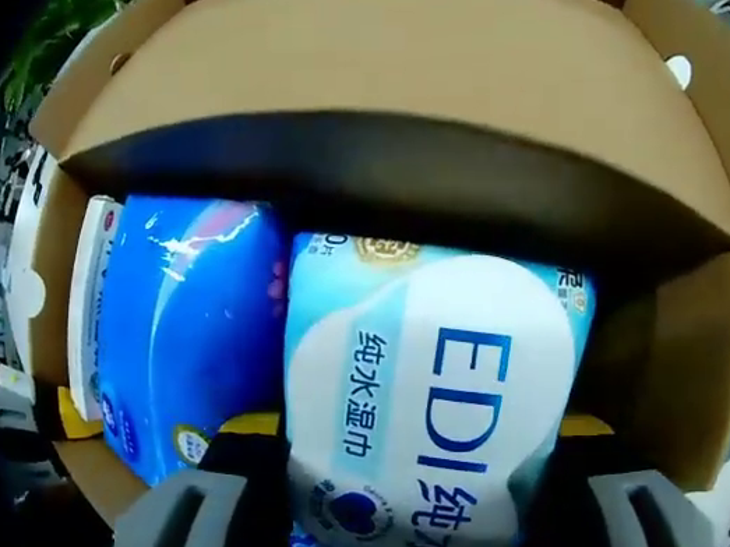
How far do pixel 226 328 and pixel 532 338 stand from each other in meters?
0.08

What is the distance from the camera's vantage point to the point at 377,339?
7.1 cm

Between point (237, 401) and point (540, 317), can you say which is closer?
point (540, 317)

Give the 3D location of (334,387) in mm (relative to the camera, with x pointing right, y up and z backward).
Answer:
(-8, -29, -72)

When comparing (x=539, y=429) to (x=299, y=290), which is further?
(x=299, y=290)

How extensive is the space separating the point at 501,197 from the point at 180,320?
0.308 feet

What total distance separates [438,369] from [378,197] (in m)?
0.05

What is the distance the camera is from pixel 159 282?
0.08m

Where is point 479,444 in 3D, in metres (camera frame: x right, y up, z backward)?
(0.027, -0.043, -0.061)

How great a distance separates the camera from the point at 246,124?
5.5 centimetres

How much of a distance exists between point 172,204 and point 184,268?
3.2 centimetres

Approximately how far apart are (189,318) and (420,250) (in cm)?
7.1

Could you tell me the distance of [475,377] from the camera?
6.3cm

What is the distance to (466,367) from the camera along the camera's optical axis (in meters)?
0.06

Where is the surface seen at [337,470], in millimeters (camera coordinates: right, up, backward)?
(-10, -55, -69)

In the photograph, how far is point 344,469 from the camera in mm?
69

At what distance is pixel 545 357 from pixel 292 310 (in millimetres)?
69

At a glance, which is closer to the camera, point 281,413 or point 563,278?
point 563,278

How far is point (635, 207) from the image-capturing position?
0.04 meters

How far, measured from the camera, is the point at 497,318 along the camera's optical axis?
0.07 metres

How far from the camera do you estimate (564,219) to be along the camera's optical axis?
0.06m
